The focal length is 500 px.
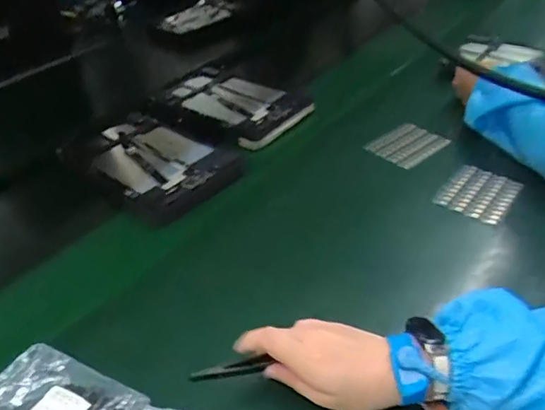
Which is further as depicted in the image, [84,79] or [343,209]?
[84,79]

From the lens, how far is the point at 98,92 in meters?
1.120

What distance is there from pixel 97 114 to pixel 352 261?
670mm

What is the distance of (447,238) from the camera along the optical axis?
88.9 cm

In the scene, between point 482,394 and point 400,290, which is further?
point 400,290

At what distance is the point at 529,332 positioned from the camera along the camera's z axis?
1.177ft

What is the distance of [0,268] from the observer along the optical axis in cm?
135.0

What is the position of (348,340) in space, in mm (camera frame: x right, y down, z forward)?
(59, 106, 392)

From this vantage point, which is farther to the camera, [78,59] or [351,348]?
[78,59]

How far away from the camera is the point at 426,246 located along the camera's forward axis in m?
0.921

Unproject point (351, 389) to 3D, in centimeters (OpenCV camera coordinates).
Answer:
(5.9, 13.8, 37.4)

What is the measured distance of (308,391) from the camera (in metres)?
0.386

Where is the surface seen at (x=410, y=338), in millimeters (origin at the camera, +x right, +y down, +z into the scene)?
(107, 104, 390)

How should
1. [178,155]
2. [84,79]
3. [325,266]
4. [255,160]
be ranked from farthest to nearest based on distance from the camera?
1. [84,79]
2. [325,266]
3. [255,160]
4. [178,155]

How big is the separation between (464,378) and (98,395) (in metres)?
0.291

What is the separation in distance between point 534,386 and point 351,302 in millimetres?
721

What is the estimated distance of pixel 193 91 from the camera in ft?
2.696

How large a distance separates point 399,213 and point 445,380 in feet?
1.738

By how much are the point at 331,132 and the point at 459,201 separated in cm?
20.0

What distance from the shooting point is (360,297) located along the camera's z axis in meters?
1.053

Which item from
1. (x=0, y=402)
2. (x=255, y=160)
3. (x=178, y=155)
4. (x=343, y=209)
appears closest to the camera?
(x=0, y=402)

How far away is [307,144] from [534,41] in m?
0.444

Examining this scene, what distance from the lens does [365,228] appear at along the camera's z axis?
35.90 inches
